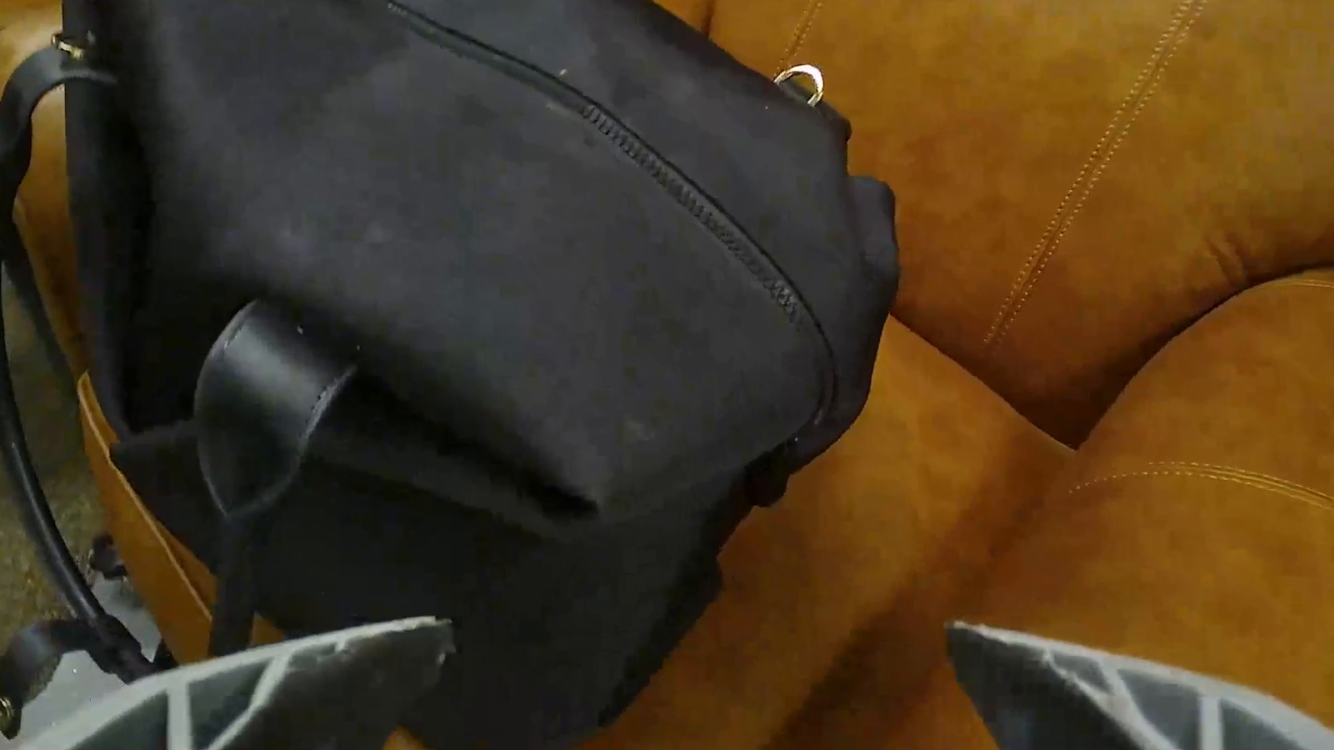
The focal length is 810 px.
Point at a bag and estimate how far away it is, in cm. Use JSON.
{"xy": [566, 271], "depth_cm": 24.5}
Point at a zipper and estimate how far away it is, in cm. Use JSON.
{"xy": [432, 30], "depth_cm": 31.4}
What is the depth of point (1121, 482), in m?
0.41
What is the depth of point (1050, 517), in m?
0.43
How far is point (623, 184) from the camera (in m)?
0.27
